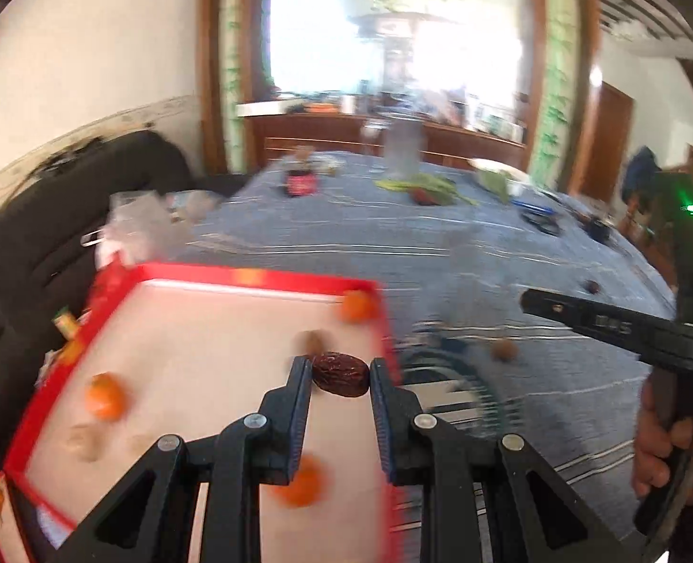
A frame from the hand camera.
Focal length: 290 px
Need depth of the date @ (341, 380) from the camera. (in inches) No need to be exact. Close to 5 inches.
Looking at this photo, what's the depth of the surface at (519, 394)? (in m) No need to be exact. Approximately 0.20 meters.
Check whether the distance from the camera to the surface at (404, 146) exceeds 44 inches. no
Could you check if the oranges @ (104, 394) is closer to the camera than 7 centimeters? no
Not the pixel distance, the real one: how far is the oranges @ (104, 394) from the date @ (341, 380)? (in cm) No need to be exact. Straight line: 16 centimeters.
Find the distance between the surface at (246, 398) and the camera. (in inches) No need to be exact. Its depth is about 7 inches.
